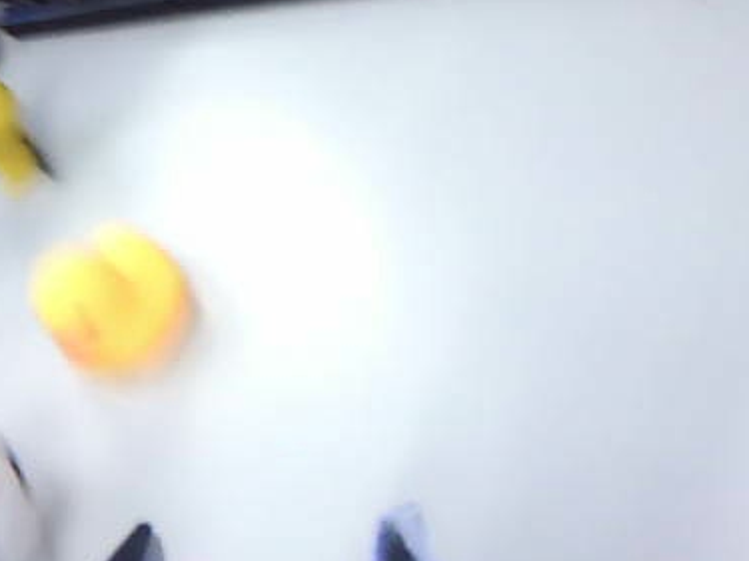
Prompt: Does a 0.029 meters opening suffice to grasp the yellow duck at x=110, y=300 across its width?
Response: No.

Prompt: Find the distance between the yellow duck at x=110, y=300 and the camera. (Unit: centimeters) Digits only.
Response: 27.7

